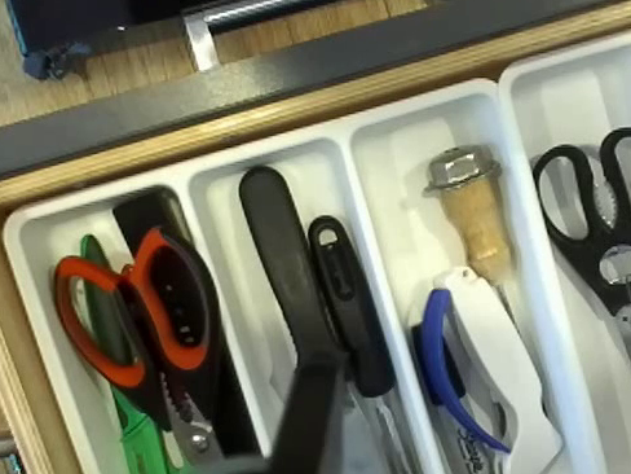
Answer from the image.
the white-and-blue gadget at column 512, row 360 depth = 56 cm
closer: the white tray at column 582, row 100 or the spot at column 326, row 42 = the spot at column 326, row 42
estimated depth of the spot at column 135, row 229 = 54 cm
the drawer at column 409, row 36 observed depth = 47 cm
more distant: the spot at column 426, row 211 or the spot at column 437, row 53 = the spot at column 426, row 211
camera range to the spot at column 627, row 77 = 56 cm
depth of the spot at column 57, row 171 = 49 cm
